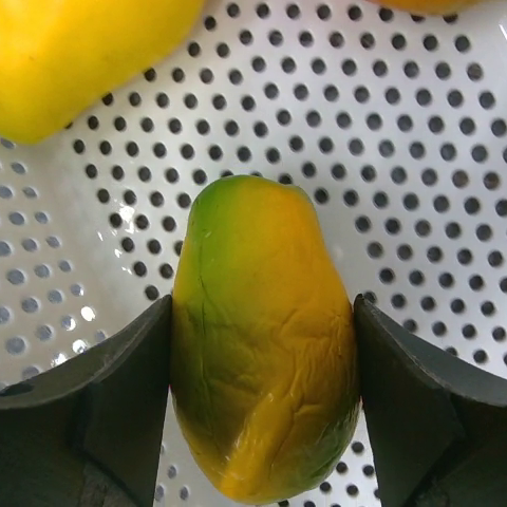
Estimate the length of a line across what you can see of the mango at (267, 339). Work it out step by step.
True size ≈ 5.7 cm
Endpoints: (172, 339), (355, 339)
Apparent size = 355 - 172 = 183 px
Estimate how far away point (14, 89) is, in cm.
13.4
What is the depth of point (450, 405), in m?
0.069
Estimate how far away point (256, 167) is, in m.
0.175
